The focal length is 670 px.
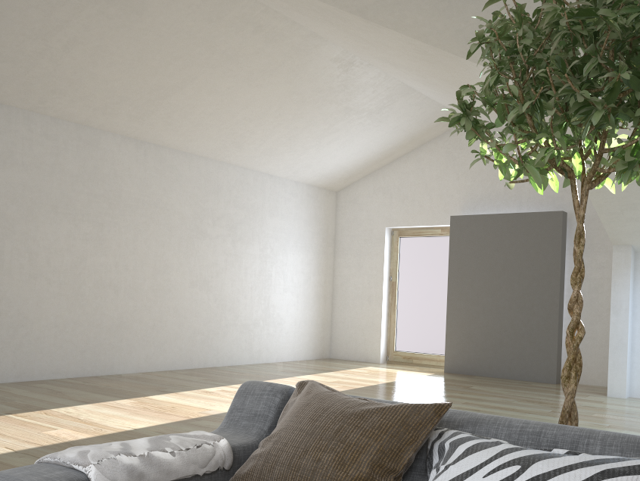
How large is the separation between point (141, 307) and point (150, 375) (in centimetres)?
83

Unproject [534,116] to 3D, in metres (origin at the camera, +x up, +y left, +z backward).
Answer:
(0.35, -0.60, -1.90)

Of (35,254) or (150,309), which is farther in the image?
(150,309)

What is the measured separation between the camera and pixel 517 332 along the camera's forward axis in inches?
348

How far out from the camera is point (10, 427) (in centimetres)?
459

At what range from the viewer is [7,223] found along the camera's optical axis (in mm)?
6866

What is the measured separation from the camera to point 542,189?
1.96 m

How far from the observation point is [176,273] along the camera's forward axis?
8.54 m

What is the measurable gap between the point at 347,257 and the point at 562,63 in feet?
30.6

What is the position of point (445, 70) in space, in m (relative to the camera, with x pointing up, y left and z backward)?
(1.58, -1.18, -6.39)

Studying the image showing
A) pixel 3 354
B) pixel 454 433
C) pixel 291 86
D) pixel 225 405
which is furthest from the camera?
pixel 291 86

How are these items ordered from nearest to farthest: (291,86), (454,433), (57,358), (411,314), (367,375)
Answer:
1. (454,433)
2. (57,358)
3. (291,86)
4. (367,375)
5. (411,314)

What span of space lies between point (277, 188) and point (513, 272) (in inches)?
143

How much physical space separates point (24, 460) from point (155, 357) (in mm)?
4533

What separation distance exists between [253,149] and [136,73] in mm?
2418

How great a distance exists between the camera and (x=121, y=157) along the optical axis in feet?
26.1

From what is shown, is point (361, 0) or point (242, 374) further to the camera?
point (242, 374)

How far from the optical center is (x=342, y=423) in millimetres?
1646

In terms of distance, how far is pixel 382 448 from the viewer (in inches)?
61.7

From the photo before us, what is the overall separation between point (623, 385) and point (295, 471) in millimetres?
6741

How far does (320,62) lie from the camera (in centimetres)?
761

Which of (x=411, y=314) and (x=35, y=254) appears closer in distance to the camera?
(x=35, y=254)

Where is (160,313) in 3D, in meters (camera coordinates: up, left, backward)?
(-0.91, 1.97, -8.31)
